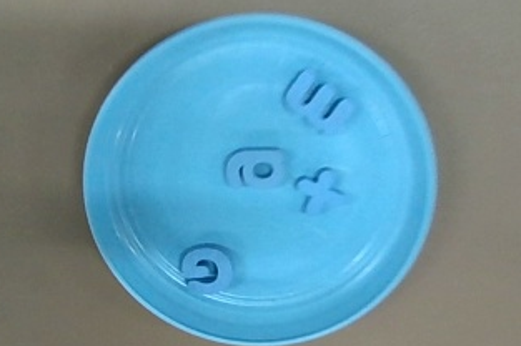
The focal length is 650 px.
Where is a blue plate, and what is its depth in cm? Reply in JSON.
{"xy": [262, 173], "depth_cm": 37.5}
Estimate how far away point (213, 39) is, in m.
0.335
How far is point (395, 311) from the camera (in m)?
0.416
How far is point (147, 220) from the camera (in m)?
0.380
